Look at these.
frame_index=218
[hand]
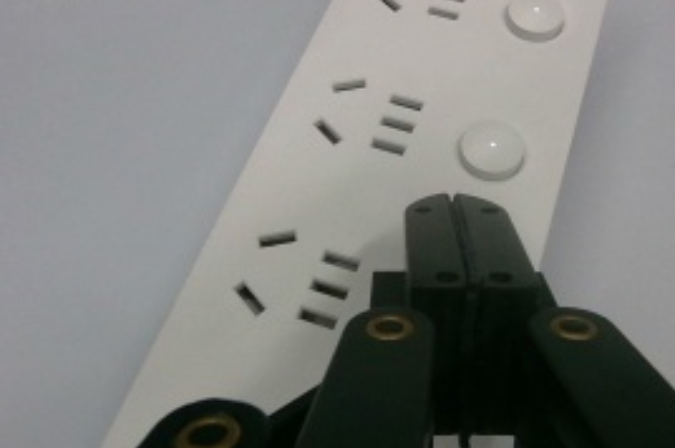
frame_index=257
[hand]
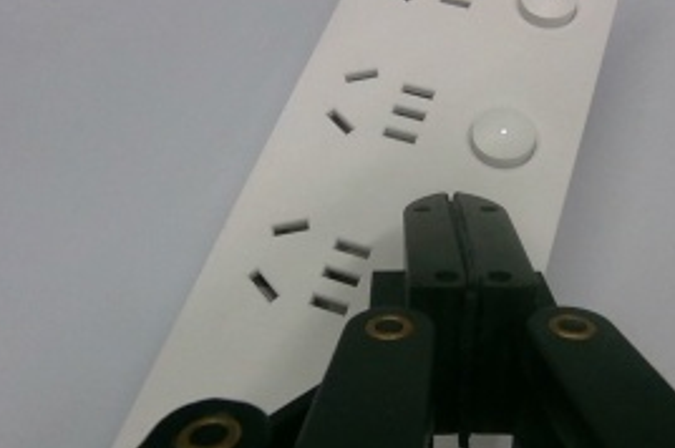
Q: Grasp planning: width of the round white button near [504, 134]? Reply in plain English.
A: Approximately 15 millimeters.
